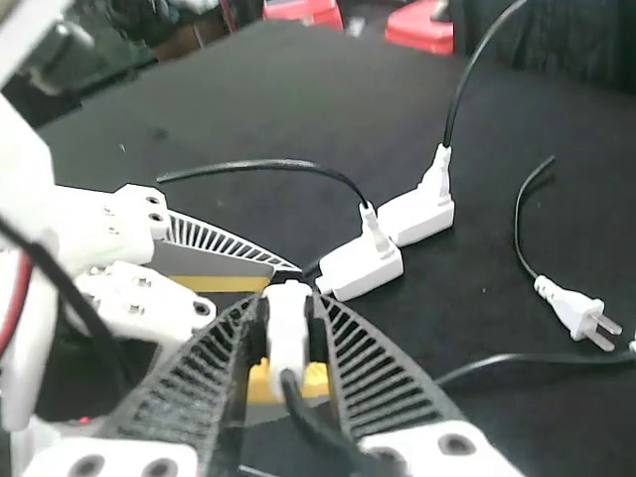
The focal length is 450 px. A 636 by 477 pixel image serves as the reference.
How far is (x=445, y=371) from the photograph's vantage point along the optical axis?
0.272m

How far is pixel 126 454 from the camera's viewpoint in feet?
0.235

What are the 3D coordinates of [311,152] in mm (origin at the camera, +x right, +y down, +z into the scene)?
(-17, -93, 481)

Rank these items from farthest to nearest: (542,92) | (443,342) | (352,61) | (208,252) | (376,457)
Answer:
1. (352,61)
2. (542,92)
3. (443,342)
4. (208,252)
5. (376,457)

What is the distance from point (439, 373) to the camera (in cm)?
27.2

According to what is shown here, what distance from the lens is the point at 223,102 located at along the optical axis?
0.588 meters

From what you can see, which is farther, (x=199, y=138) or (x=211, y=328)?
(x=199, y=138)

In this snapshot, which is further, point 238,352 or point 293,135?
point 293,135

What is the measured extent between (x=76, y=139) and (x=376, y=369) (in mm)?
621

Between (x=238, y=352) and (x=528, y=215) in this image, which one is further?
(x=528, y=215)

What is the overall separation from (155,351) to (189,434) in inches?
2.20

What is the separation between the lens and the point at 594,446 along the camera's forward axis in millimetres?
231

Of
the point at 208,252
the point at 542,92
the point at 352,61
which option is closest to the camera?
the point at 208,252

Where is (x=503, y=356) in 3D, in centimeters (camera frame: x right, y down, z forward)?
(10.5, 7.0, 26.8)

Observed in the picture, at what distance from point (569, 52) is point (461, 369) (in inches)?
14.88

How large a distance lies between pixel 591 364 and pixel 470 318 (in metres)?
0.071

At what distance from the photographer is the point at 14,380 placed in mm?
113

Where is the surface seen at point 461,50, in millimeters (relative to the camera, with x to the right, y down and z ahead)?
(173, -244, 581)

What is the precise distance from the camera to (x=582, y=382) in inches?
9.94

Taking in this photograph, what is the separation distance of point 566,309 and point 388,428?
229 mm

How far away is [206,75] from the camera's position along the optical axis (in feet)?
2.140

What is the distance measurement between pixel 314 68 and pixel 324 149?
0.618 feet

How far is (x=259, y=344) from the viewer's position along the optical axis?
11.9 centimetres
